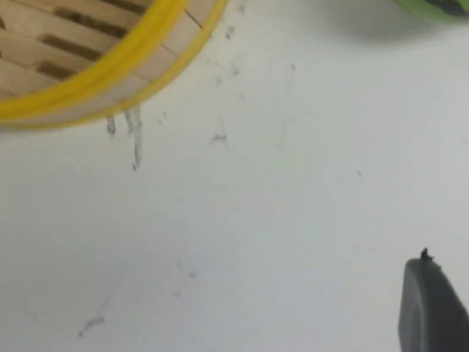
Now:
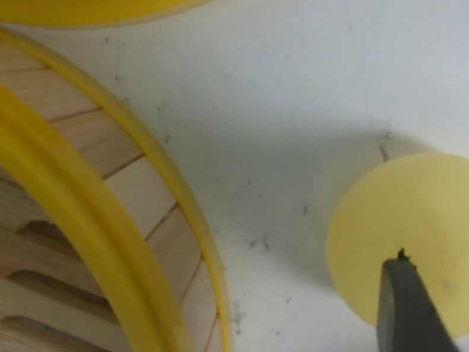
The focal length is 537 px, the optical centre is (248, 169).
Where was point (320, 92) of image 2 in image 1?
out of view
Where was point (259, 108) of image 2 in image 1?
out of view
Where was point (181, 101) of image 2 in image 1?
out of view
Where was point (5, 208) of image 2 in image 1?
out of view
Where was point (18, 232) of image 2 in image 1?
out of view
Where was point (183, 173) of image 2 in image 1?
out of view
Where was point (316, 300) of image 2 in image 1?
out of view
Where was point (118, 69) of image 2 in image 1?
out of view
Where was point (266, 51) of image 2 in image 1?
out of view
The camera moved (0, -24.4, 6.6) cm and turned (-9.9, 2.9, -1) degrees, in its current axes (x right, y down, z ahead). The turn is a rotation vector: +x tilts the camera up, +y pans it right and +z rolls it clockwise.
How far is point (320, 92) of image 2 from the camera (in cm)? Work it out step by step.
Same point in image 1: out of view, so can't triangulate
Depth ≈ 17.3 cm
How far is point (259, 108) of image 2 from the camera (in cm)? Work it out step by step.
Same point in image 1: out of view, so can't triangulate
Depth ≈ 17.7 cm
